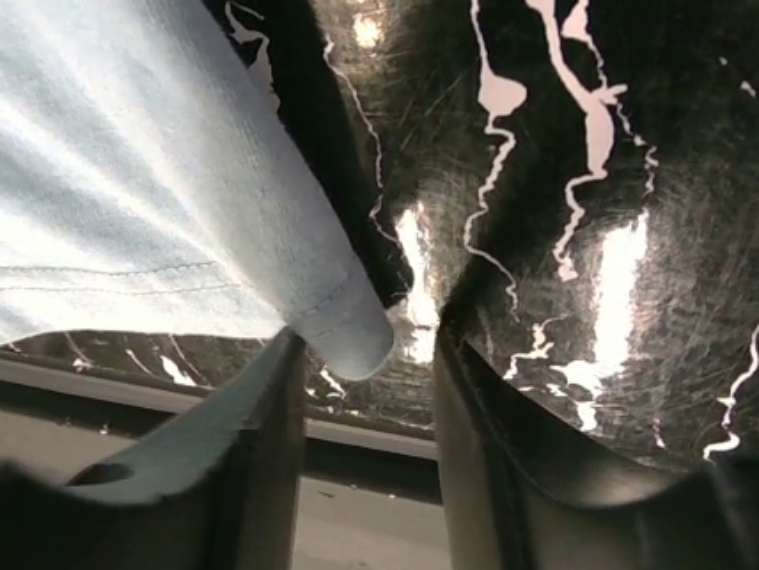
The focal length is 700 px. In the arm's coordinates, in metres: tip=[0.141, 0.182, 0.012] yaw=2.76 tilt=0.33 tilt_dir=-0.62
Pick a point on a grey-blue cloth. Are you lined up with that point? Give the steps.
Grey-blue cloth: at (43, 148)
Going straight down, the gripper lands at: (367, 343)
Gap right in the picture: about -0.066 m
Gap up in the picture: about 0.038 m
Picture right, in the arm's axes = (cos(yaw), sin(yaw)) = (cos(2.76), sin(2.76)) = (-0.928, 0.372)
Picture up, in the arm's axes = (-sin(yaw), cos(yaw)) = (-0.372, -0.928)
Move = gap right * picture right + gap up * picture up = -0.066 * (-0.928, 0.372) + 0.038 * (-0.372, -0.928) = (0.047, -0.060) m
Target = tip + move = (0.141, 0.182) + (0.047, -0.060) = (0.188, 0.122) m
Distance to move = sqrt(0.047^2 + (-0.060)^2) = 0.076 m
Lined up (within 0.02 m)? 0.076 >= 0.02, so no
